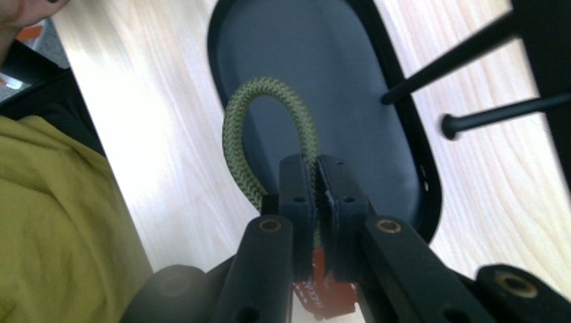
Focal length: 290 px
Along the camera's viewing axis, the point at 92,140 is 36 centimetres out.
Seen from the camera, of the point at 61,233 and the point at 299,191 the further one is the point at 61,233.
The camera's distance to the point at 65,139 is greater than its distance to the point at 383,106 by 8 centimetres.
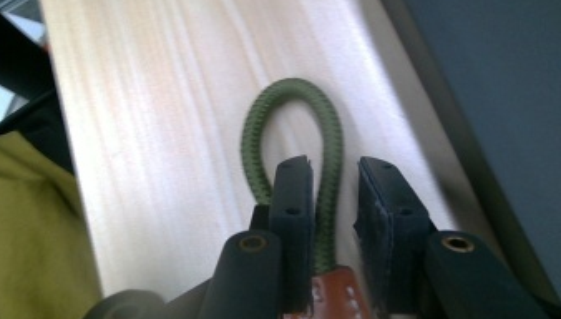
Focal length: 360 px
Along the camera's viewing axis, the point at 190,88 is 14 centimetres out.
Seen from the camera, of the point at 480,258 and the point at 236,161 the further one is the point at 236,161.
The camera's distance to the point at 405,110 is greater than its distance to the point at 382,188 by 4 centimetres.
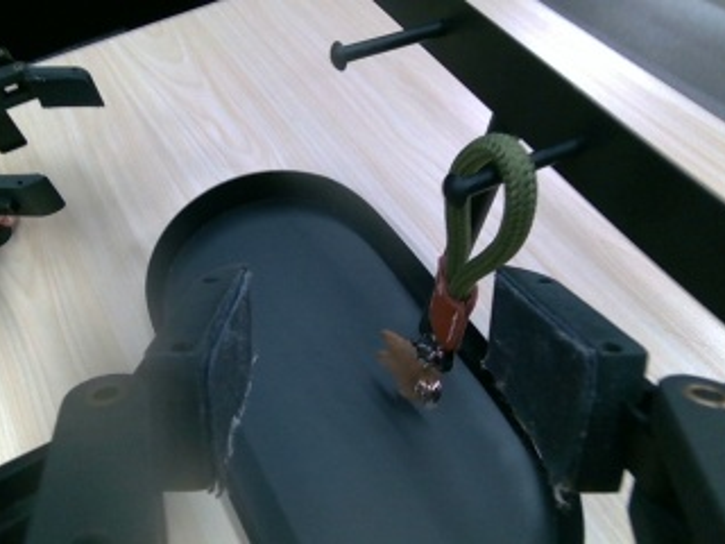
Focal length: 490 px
Along the camera's viewing axis, the point at 89,134 is 38 centimetres out.
Seen from the camera, of the point at 3,363 and the point at 596,69 the further one is the point at 596,69.
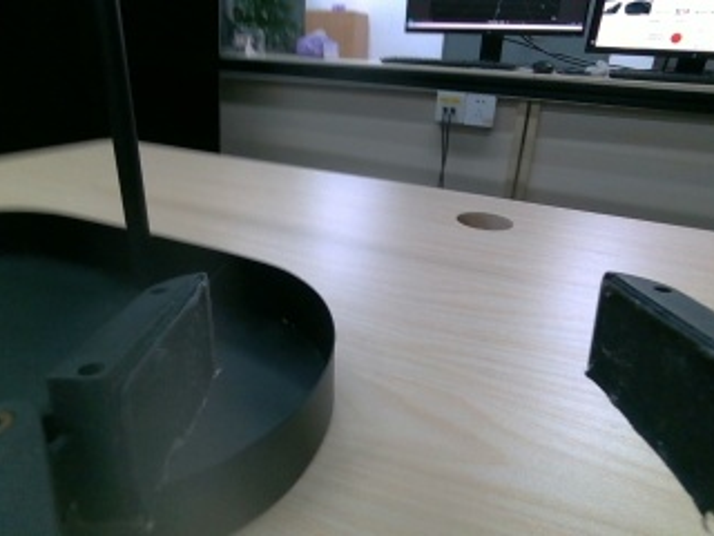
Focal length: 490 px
Along the camera's viewing axis, the point at 181,206 is 44 centimetres out.
Seen from the camera, of the point at 674,246 and the point at 628,85 the further one is the point at 628,85.
